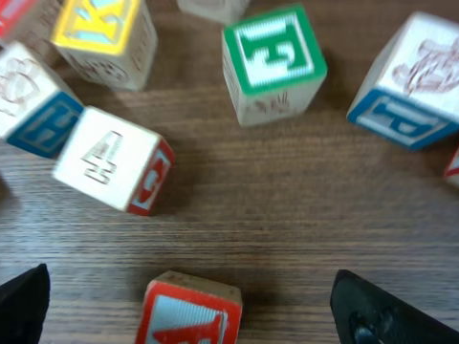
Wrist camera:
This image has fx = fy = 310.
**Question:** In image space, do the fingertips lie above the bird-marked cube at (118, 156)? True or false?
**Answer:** False.

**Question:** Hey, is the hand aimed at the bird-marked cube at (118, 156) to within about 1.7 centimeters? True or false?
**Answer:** false

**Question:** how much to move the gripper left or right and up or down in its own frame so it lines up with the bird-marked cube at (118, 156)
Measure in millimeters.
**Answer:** It's 25 millimeters to the left and 31 millimeters up in the gripper's frame.

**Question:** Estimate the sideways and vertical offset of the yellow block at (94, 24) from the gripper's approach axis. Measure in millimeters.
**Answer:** The sideways and vertical offset from the gripper's axis to the yellow block at (94, 24) is 38 millimeters to the left and 73 millimeters up.

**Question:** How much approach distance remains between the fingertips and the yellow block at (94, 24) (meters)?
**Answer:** The yellow block at (94, 24): 0.062 meters.

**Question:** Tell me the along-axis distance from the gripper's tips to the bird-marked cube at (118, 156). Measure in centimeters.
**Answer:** It's 2.8 centimeters.

